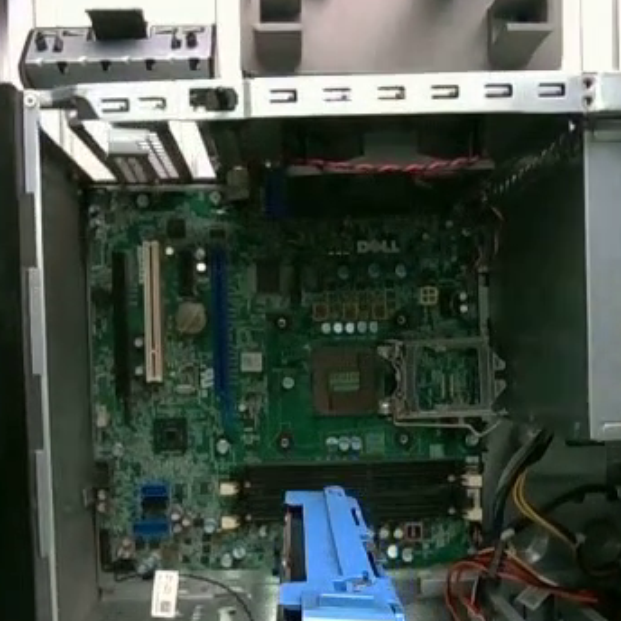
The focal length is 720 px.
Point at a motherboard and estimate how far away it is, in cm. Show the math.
Pixel: (277, 354)
Edges: (94, 381), (495, 376)
Span in pixels = sqrt((495 - 94)^2 + (381 - 376)^2) = 401 px
Physical span ≈ 24.6 cm
Depth = focal length * physical span / span in pixels = 720 * 24.6 / 401 = 44.2 cm
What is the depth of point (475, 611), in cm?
43.2
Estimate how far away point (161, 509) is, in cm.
44.6
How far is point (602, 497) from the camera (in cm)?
46.2
